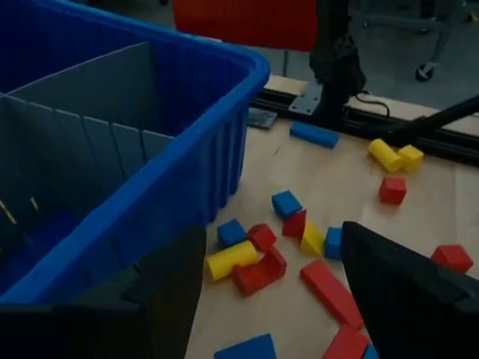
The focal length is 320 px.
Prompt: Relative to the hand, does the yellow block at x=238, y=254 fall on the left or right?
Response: left

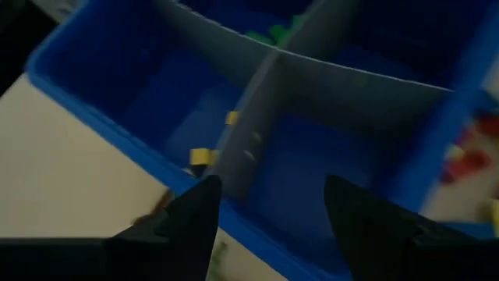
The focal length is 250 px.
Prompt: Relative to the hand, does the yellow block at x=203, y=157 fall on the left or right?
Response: left

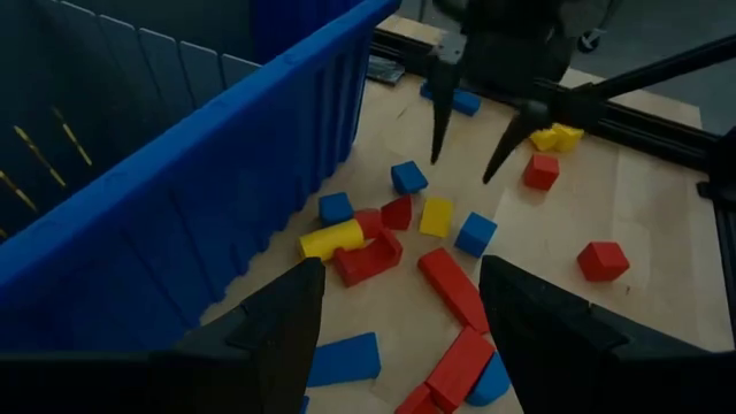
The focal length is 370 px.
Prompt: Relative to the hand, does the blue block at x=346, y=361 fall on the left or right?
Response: left

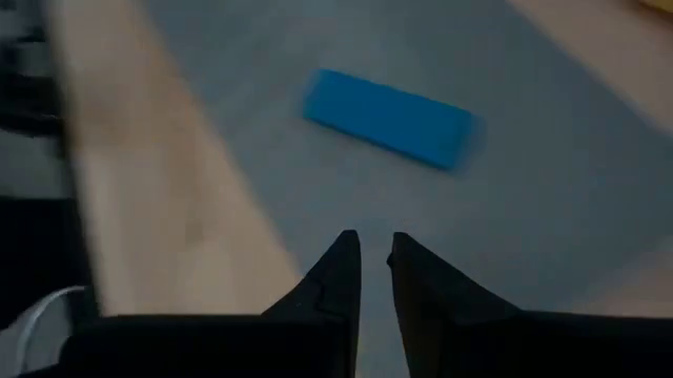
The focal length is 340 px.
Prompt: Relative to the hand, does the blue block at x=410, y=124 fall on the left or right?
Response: right

